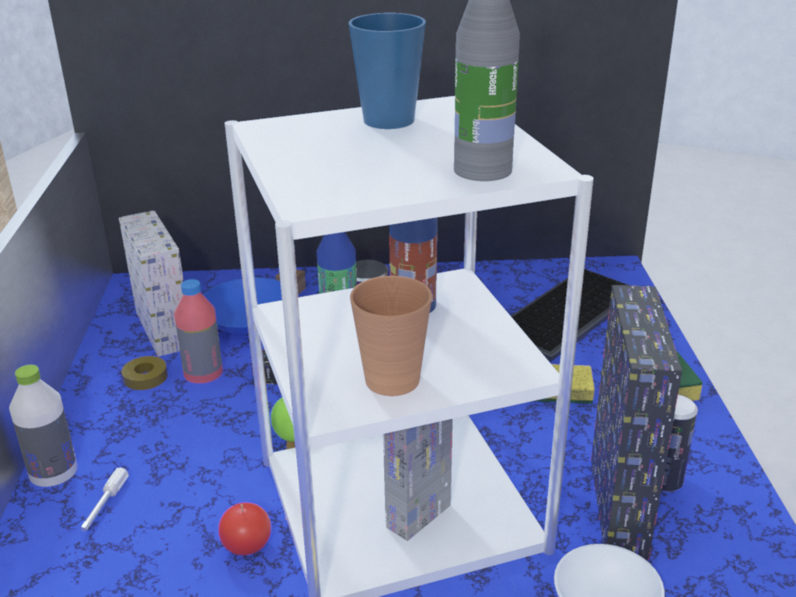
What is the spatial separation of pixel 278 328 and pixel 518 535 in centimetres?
40.7

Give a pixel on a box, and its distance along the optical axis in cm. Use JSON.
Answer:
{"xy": [153, 277], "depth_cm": 149.8}

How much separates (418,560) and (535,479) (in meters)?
0.238

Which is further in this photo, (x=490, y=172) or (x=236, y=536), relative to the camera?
(x=236, y=536)

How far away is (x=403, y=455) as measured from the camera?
1099 mm

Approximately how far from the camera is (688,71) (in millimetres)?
4118

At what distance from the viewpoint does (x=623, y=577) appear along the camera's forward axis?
111.9 centimetres

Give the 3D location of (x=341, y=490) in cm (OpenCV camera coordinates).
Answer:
(-7.7, 26.4, 125.0)

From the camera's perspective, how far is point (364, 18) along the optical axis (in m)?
1.036

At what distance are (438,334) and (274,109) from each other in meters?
0.729

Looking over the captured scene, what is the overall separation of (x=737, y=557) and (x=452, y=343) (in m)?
0.460

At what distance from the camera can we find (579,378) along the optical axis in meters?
1.449

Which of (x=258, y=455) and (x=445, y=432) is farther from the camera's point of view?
(x=258, y=455)

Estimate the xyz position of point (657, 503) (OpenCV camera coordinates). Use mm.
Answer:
(315, 249, 1109)

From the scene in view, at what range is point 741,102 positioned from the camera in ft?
13.417

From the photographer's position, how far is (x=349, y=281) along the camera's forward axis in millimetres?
1585

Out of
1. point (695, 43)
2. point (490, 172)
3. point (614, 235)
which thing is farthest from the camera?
point (695, 43)

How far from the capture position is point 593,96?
1.693 metres
